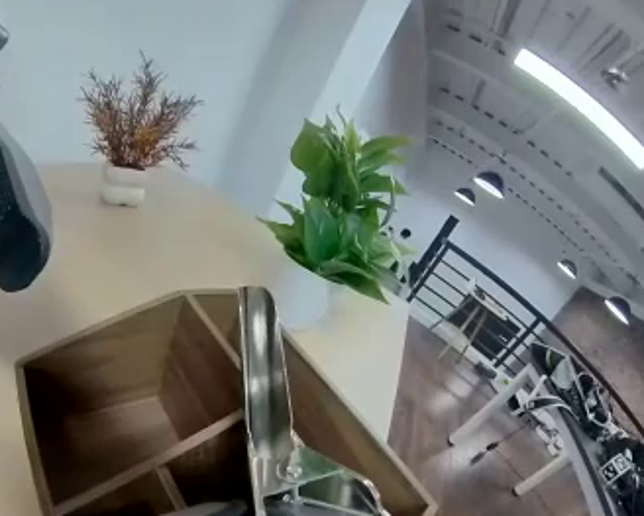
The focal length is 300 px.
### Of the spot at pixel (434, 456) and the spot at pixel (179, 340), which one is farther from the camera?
The spot at pixel (434, 456)

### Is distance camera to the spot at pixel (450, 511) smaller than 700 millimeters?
No

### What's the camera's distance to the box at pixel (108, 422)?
161 millimeters

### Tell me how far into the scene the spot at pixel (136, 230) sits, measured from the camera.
482 millimeters

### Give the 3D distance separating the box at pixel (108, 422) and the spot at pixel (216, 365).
112 millimeters

